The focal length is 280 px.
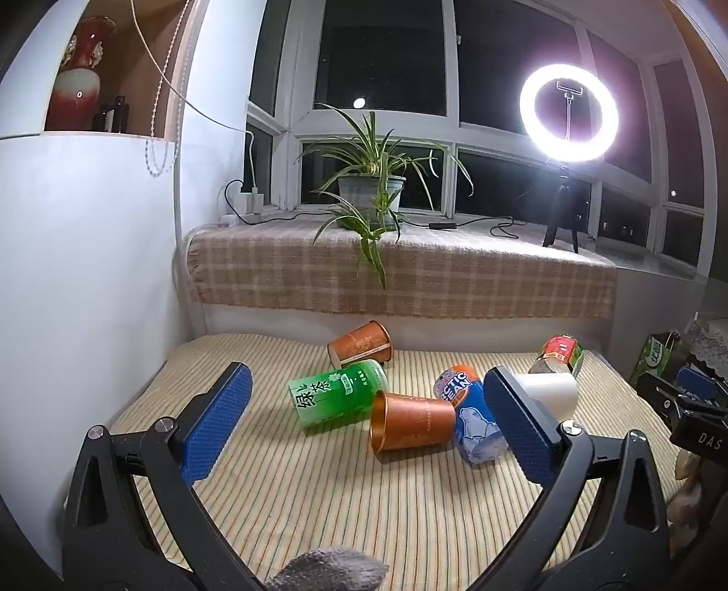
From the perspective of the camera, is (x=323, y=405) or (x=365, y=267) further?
(x=365, y=267)

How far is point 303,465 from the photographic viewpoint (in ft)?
0.85

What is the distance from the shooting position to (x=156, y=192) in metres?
0.38

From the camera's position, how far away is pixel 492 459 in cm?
25.3

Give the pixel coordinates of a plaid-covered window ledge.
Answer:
(410, 268)

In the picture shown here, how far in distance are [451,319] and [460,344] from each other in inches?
2.23

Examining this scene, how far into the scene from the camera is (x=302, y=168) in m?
1.19

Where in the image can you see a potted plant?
(374, 190)

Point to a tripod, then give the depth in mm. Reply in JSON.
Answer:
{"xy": [569, 136], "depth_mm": 464}

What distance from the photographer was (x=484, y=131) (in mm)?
1024

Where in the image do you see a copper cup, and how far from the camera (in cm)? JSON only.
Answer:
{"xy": [412, 428], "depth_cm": 26.2}

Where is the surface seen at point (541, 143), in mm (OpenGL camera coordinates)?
(429, 353, -507)

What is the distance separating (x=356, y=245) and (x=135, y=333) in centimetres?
41.5

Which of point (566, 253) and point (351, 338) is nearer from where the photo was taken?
point (351, 338)

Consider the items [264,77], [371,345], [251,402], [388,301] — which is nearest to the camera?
[251,402]

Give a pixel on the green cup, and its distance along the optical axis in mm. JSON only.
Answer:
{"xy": [336, 394], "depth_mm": 310}

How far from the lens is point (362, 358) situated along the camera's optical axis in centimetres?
41.4

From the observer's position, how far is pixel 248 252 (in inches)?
18.65

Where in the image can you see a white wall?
(91, 273)

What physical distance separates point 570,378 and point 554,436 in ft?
1.13

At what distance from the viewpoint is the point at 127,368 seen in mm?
324

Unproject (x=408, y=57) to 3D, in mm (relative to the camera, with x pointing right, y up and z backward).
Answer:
(214, 1087, -963)

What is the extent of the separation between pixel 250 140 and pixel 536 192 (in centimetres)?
126.3
